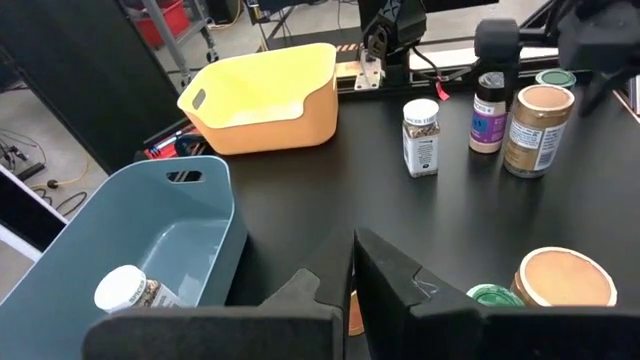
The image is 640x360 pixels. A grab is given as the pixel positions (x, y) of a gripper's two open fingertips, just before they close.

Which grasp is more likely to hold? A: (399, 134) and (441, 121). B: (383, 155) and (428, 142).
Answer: A

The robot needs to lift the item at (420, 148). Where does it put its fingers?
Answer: [[396, 128], [446, 126]]

